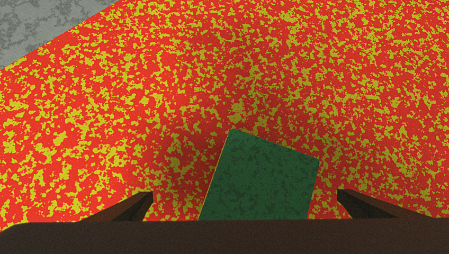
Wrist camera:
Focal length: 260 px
Q1. In the wrist cam view, is the spot at column 448, row 203 up or down from where the gripper points, and by how much? A rough figure will do.
A1. 28 mm down

Q2. Forward gap along the approach axis between gripper tips and the spot at column 335, row 151? A rough figure will do.
A2. roughly 61 mm

Q3. If the gripper moves 70 mm in the direction it points, is it still short of the spot at column 53, row 98, or not?
A3. no

